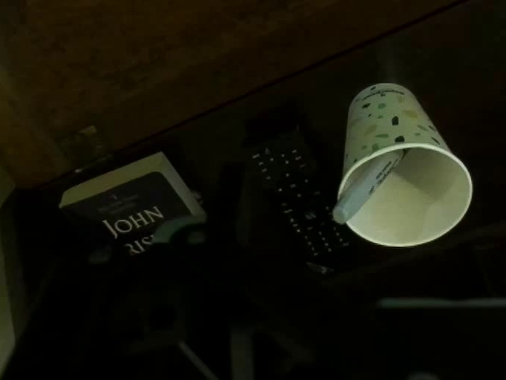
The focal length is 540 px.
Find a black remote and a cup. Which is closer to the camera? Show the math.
Black remote: pixel (296, 194), depth ≈ 47.1 cm
Cup: pixel (389, 125), depth ≈ 37.2 cm
Compare the depths: 37.2 < 47.1
Answer: cup
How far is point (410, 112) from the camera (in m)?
0.39
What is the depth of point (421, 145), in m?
0.34
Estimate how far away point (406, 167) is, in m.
0.43
